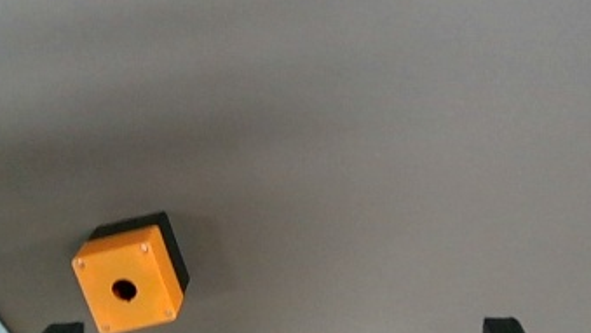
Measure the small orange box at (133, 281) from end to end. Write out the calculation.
Actual size ≈ 9.7 cm
Edges: (114, 224), (148, 325)
Size in the image = √((148 - 114)² + (325 - 224)²) = 107 px
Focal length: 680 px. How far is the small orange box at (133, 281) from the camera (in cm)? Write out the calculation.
Depth = focal length × actual size / size in the image = 680 × 9.7 / 107 = 61.6 cm
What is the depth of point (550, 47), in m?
0.592
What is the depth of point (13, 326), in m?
0.666
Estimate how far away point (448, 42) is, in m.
0.592
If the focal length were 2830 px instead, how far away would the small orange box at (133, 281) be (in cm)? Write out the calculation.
Depth = focal length × actual size / size in the image = 2830 × 9.7 / 107 = 256.6 cm
